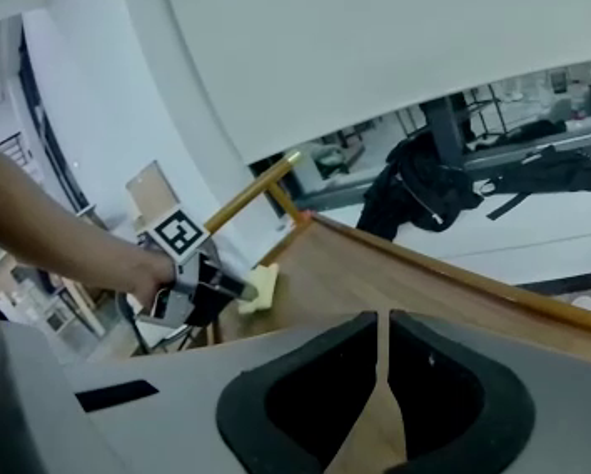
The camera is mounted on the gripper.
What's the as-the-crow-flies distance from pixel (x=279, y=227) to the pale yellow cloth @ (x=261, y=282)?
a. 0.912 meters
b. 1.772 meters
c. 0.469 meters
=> a
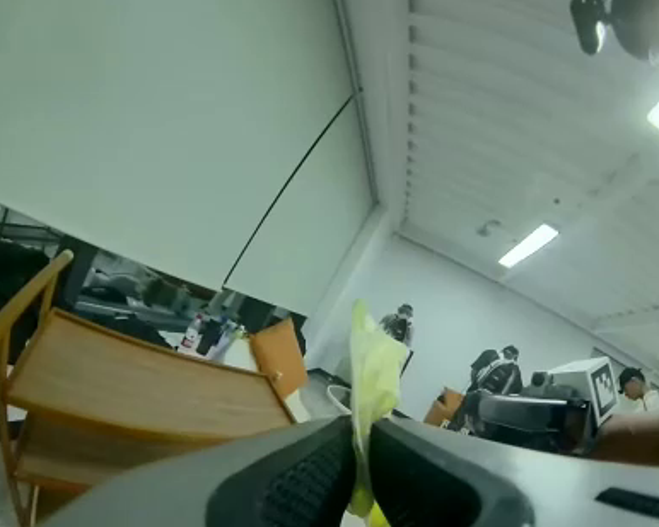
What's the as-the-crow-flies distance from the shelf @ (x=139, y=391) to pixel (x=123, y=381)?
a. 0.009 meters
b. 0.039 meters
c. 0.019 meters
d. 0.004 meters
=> b
